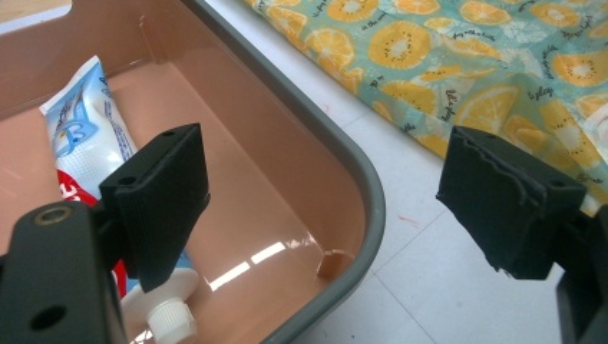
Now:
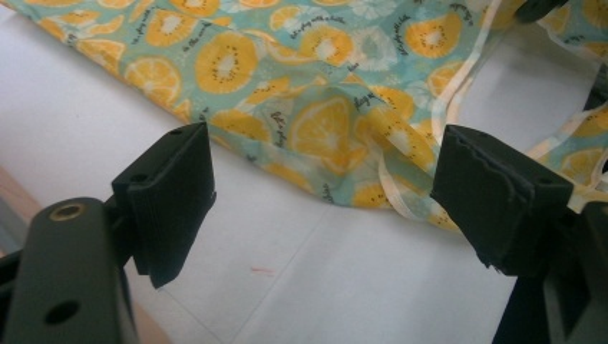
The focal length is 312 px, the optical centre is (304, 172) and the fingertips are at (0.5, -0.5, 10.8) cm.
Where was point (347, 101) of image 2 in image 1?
[529, 89]
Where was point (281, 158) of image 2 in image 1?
[442, 131]
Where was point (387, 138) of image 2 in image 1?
[557, 130]
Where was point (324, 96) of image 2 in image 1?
[510, 80]
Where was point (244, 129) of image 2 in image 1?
[415, 99]
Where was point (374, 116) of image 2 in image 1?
[552, 107]
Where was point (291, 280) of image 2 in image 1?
[435, 234]
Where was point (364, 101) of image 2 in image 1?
[548, 91]
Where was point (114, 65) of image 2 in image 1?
[297, 29]
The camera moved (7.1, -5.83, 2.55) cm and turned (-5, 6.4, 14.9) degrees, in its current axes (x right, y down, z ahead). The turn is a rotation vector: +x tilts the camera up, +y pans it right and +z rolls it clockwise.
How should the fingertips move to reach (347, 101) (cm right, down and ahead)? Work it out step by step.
Match in image 1: (529, 89)
Lens distortion: small
Without the rotation = (529, 89) rotated by (5, -6.4, -14.9) degrees = (456, 16)
Shift in x = 456 - 347 = 109 px
Pixels from centre = 456 - 304 = 152 px
Depth = (focal length * move right - pixels from centre * move ahead) / shift = (312 * 7.1 - 152 * 2.55) / 109 = (2215.2 - 387.6) / 109 = 1827.6 / 109 = 16.8 cm
Right of the camera = (x - centre x) * depth / focal length = (347 - 304) * 16.8 / 312 = 2.3 cm
Down from the camera = (y - centre y) * depth / focal length = (101 - 172) * 16.8 / 312 = -3.8 cm
From the fingertips = (right, down, depth) - fingertips = (2.3, -3.8, 16.8) - (0.5, -0.5, 10.8) = (1.8, -3.3, 6.0) cm
Between the fingers? no
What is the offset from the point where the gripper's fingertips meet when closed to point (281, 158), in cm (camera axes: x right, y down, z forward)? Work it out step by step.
Match in image 1: (442, 131)
Lens distortion: small
Without the rotation = (442, 131) rotated by (5, -6.4, -14.9) degrees = (387, 76)
Shift in x = 387 - 281 = 106 px
Pixels from centre = 387 - 304 = 83 px
Depth = (focal length * move right - pixels from centre * move ahead) / shift = (312 * 7.1 - 83 * 2.55) / 106 = (2215.2 - 211.65) / 106 = 2003.55 / 106 = 18.9 cm
Right of the camera = (x - centre x) * depth / focal length = (281 - 304) * 18.9 / 312 = -1.4 cm
Down from the camera = (y - centre y) * depth / focal length = (158 - 172) * 18.9 / 312 = -0.8 cm
From the fingertips = (right, down, depth) - fingertips = (-1.4, -0.8, 18.9) - (0.5, -0.5, 10.8) = (-1.9, -0.3, 8.1) cm
Between the fingers? no
